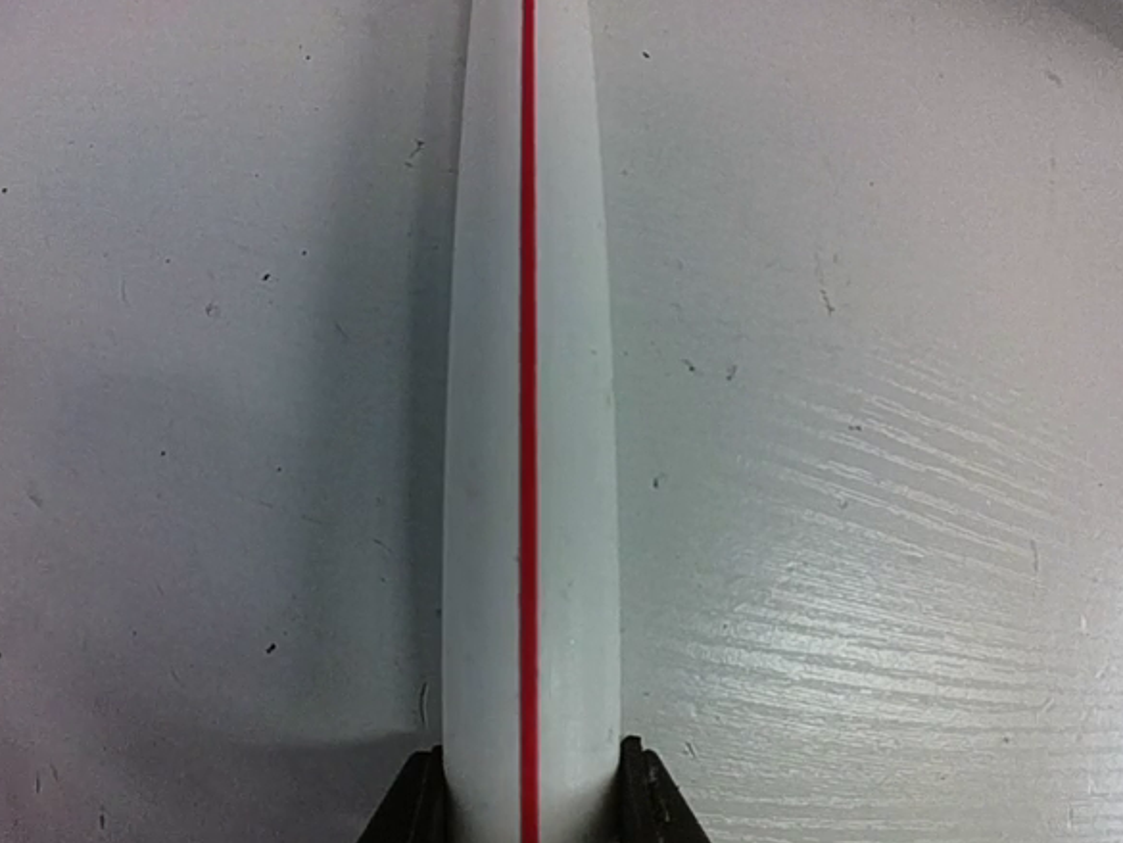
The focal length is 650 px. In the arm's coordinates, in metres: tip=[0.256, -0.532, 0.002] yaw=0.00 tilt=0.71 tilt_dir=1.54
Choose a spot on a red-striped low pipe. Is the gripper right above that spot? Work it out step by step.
Red-striped low pipe: at (532, 588)
Spot straight below the gripper: (542, 771)
Error right in the picture ≈ -0.002 m
Error up in the picture ≈ 0.030 m
Picture right, in the arm's axes = (cos(yaw), sin(yaw)) = (cos(0.00), sin(0.00)) = (1.000, 0.000)
Picture up, in the arm's axes = (-sin(yaw), cos(yaw)) = (0.000, 1.000)
Move = error right × picture right + error up × picture up = -0.002 × (1.000, 0.000) + 0.030 × (0.000, 1.000) = (-0.002, 0.030) m
Goal = tip + move = (0.256, -0.532) + (-0.002, 0.030) = (0.254, -0.502) m
Distance to move = √((-0.002)² + 0.030²) = 0.030 m
Lined up (within 0.02 m)? 0.030 ≥ 0.02, so no
